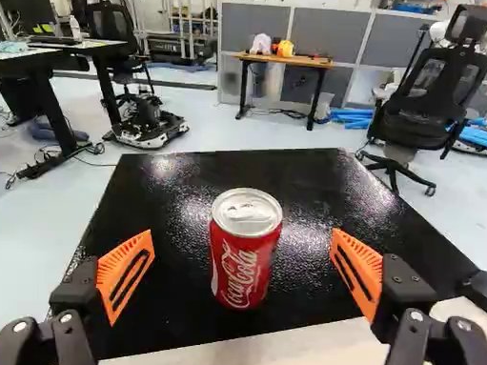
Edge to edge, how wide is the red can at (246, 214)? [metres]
0.047m

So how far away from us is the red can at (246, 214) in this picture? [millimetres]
171mm

